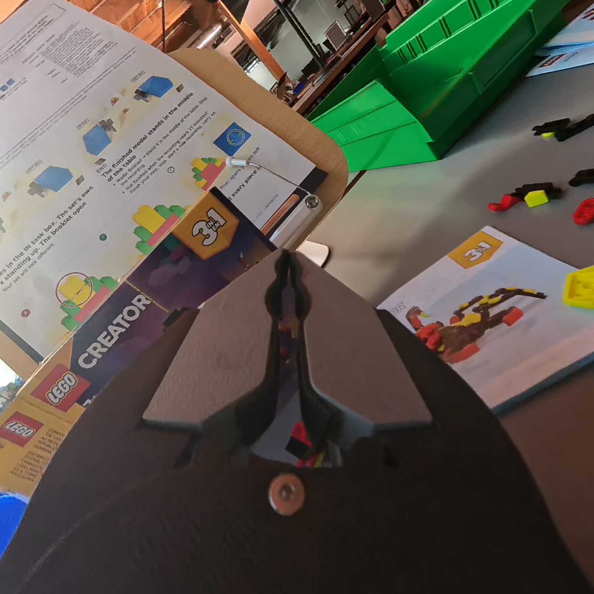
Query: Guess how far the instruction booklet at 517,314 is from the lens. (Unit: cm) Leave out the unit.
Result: 15.1
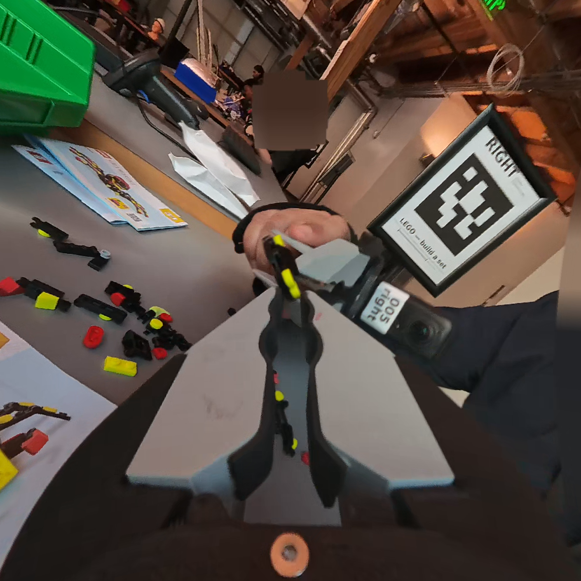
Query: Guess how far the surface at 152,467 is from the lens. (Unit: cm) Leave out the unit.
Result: 6.3
